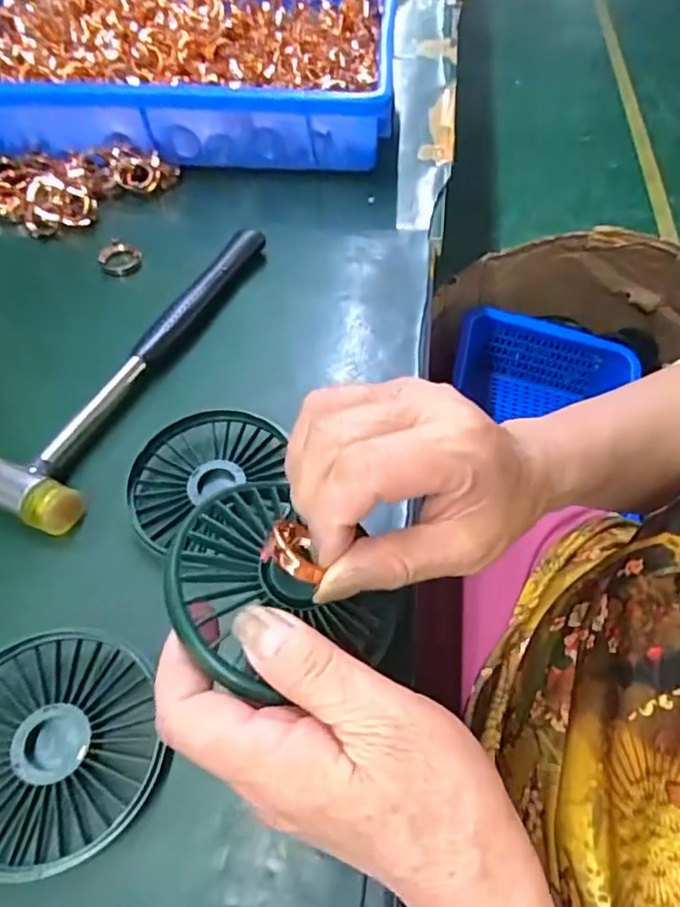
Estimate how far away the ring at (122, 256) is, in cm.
41.5
